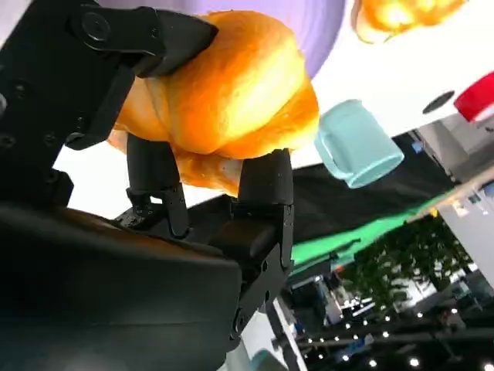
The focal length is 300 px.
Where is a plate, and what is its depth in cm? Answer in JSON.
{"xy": [316, 19], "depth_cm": 23.0}
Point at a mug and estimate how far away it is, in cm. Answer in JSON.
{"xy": [356, 148], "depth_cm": 36.6}
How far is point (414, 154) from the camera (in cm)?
95.1
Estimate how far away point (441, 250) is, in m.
3.045
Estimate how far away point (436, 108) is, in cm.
55.6
